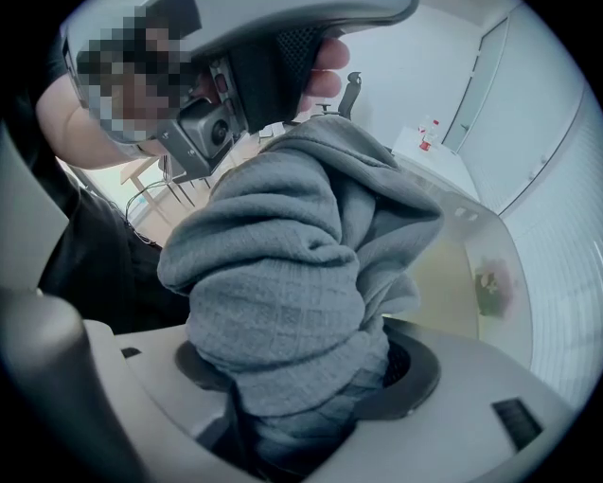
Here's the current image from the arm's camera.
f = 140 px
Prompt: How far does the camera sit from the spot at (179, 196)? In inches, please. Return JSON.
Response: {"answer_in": 63.8}

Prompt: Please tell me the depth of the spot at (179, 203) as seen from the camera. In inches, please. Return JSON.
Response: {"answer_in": 61.4}

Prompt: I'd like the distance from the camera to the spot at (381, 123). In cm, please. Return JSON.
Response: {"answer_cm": 175.5}

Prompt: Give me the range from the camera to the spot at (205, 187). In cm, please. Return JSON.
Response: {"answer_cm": 167.3}

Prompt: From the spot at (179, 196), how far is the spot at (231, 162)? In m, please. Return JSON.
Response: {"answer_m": 0.908}

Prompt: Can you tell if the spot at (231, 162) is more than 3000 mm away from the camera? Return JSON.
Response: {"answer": false}

